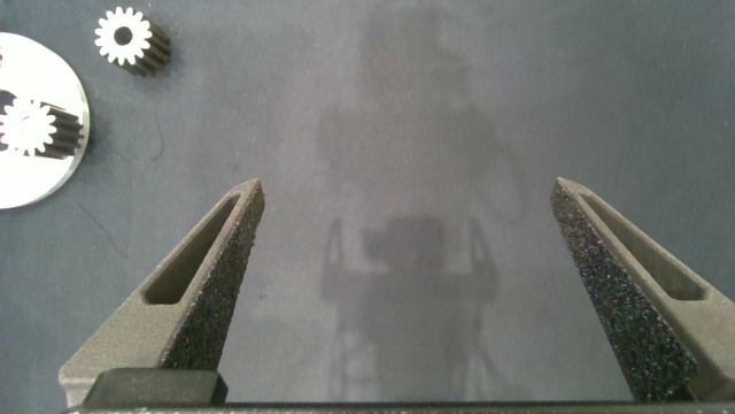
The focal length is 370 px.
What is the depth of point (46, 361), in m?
0.295
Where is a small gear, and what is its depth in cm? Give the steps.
Location: (39, 128)
Edges: (36, 156), (44, 103)
Size in pixels = sqrt((44 - 36)^2 + (156 - 103)^2) = 54 px
Real size ≈ 3.8 cm
Distance from the camera = focal length * real size / size in pixels = 370 * 3.8 / 54 = 26.0 cm
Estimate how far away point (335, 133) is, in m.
0.288
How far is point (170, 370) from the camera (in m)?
0.064
